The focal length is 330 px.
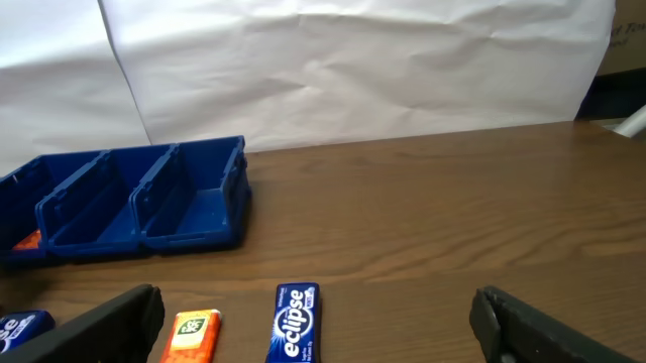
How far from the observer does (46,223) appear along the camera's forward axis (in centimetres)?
35.1

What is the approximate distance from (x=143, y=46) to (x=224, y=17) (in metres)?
0.138

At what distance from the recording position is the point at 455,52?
556 millimetres

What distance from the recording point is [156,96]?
1.831 feet

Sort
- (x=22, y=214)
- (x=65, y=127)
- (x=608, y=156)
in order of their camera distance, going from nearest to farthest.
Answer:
(x=22, y=214), (x=608, y=156), (x=65, y=127)

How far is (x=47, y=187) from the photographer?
470mm

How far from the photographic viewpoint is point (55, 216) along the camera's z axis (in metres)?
0.361

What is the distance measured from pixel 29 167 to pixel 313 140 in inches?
16.64

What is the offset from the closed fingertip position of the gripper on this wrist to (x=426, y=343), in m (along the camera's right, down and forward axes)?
(0.084, 0.097, 0.165)

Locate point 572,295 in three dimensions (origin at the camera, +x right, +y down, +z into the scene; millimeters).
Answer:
(224, 99, 292)

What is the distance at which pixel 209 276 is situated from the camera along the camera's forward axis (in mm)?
350

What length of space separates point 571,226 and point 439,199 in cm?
14.7

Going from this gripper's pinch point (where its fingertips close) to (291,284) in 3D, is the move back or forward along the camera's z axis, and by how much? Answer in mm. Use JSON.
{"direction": "forward", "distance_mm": 197}

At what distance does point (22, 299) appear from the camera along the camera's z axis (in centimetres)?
34.2

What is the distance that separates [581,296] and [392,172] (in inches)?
11.15

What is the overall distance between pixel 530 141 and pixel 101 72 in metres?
0.735

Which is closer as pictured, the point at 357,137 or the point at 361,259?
the point at 361,259

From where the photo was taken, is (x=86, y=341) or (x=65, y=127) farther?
(x=65, y=127)

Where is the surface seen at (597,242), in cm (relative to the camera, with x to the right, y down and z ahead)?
(29.3, 6.1, 34.8)

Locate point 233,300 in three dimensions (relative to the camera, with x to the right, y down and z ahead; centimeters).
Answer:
(-8.4, 11.2, 31.8)

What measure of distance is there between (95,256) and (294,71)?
388mm

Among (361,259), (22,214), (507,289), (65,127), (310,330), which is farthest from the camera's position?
(65,127)

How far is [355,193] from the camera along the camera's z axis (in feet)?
1.551

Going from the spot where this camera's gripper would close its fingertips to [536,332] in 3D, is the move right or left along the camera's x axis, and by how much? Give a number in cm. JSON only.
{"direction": "right", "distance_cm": 4.7}

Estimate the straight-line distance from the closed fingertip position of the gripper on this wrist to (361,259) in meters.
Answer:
0.263

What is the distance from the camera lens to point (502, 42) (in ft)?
1.811
